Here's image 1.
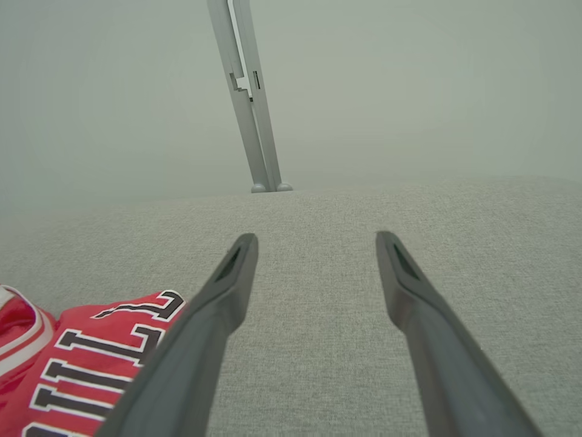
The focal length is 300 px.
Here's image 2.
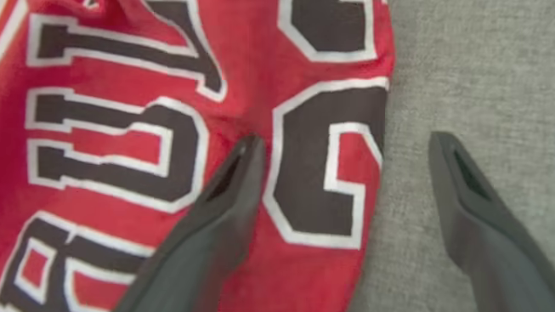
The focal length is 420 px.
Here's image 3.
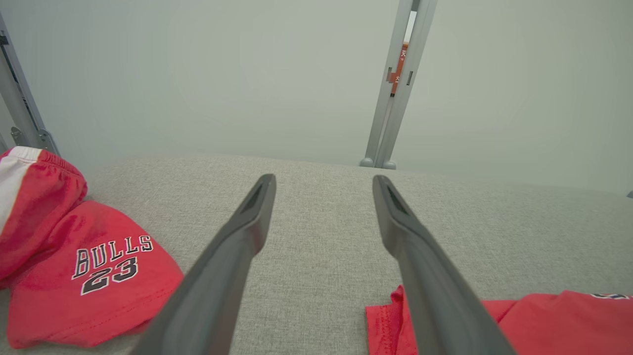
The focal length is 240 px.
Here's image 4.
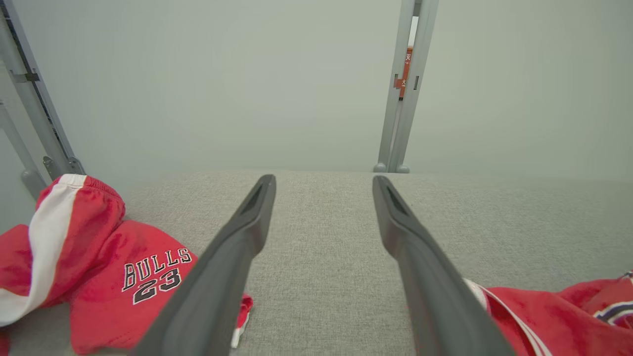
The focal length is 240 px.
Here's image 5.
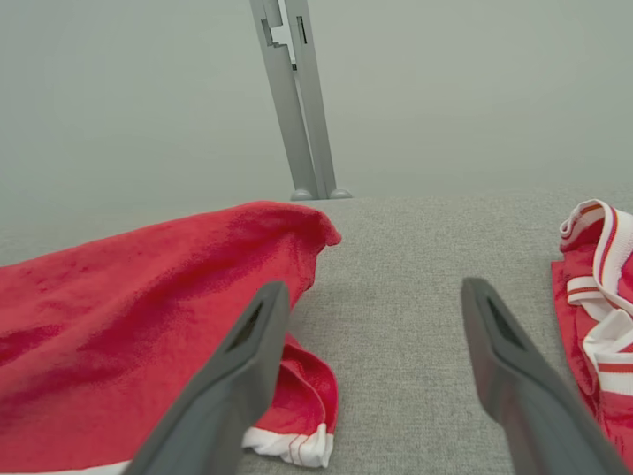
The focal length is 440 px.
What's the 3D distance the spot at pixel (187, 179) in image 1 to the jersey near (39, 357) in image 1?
It comes to 64.9 cm.
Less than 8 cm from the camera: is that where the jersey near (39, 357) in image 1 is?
no
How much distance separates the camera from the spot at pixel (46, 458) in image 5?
The camera is 21.1 cm from the spot at pixel (46, 458) in image 5.
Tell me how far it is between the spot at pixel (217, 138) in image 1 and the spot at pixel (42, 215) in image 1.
Around 37.1 cm.
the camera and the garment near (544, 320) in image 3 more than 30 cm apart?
no
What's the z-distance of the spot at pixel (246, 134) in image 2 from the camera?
Roughly 10.1 cm.
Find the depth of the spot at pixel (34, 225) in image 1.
Maybe 48.0 cm.
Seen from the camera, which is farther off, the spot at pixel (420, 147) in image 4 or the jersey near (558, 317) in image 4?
I think the spot at pixel (420, 147) in image 4.
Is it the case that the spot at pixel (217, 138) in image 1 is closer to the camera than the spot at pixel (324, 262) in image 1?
no
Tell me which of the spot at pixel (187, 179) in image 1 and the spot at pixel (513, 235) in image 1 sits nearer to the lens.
I'd say the spot at pixel (513, 235) in image 1.
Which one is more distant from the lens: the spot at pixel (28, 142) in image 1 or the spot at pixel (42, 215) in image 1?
The spot at pixel (28, 142) in image 1, I'd say.
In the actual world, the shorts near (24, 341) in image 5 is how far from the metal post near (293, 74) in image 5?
It comes to 53.6 cm.
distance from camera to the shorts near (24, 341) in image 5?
Its depth is about 22.6 cm.
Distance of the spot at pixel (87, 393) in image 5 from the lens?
Approximately 21.9 cm.
